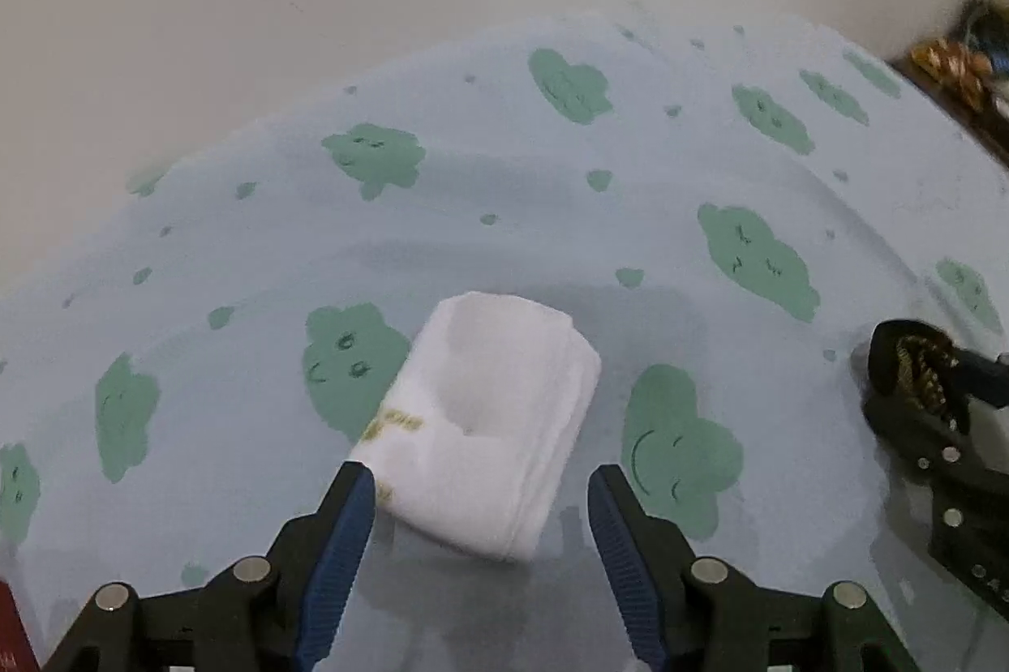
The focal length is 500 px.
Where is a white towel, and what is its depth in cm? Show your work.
Position in the image: (468, 443)
Edges: (392, 386), (570, 452)
Size in the image = sqrt((570 - 392)^2 + (452 - 386)^2) = 190 px
True size ≈ 5.6 cm
Depth = focal length * true size / size in the image = 500 * 5.6 / 190 = 14.7 cm
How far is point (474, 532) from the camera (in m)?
0.126
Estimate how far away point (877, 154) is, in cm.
22.7
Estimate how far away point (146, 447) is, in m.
0.168
